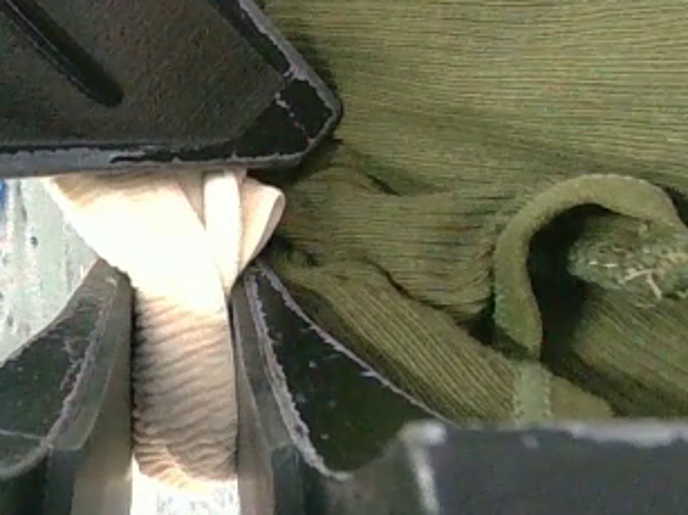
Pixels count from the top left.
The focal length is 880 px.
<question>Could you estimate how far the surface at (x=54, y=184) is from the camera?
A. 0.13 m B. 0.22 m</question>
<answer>A.</answer>
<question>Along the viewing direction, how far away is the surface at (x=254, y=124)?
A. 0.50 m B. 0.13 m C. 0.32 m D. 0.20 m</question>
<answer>B.</answer>
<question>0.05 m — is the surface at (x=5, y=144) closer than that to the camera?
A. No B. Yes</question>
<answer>A.</answer>
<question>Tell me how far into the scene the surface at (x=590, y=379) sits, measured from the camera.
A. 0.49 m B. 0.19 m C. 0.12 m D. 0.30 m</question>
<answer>C.</answer>
